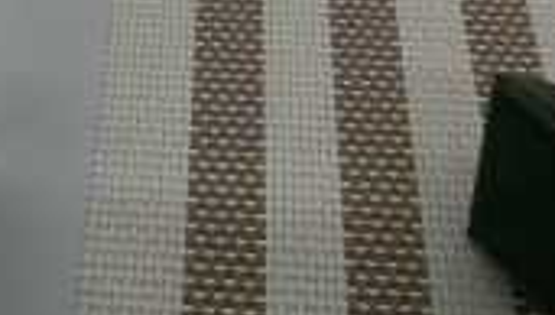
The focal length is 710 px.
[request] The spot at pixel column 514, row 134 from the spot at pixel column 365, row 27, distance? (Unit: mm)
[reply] 41
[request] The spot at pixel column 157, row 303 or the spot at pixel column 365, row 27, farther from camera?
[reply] spot at pixel column 365, row 27
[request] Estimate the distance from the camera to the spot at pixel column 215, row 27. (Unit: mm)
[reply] 117
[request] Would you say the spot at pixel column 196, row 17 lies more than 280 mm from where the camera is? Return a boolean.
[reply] false
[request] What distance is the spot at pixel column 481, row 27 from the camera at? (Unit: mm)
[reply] 124
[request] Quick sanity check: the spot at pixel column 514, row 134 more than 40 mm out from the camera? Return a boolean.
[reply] true
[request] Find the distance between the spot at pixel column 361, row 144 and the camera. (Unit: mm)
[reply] 112
